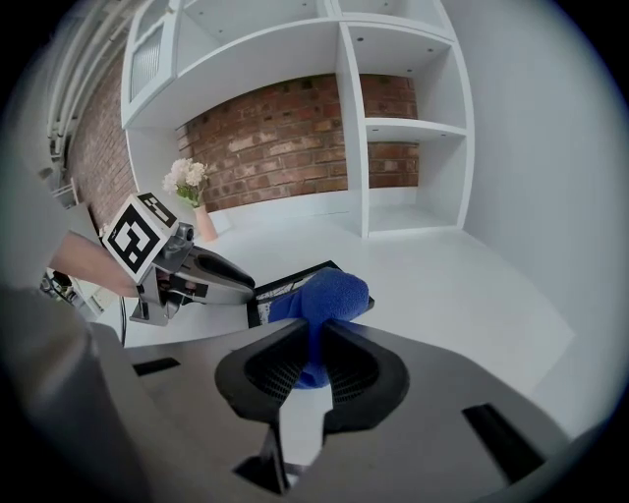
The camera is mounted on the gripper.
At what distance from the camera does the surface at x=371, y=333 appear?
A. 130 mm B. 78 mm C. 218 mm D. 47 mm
B.
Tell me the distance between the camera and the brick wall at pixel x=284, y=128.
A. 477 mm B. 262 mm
A.
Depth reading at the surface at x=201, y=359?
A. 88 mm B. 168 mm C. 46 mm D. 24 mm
C.
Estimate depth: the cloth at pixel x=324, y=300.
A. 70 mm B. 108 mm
B.
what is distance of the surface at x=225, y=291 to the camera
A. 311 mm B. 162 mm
B.
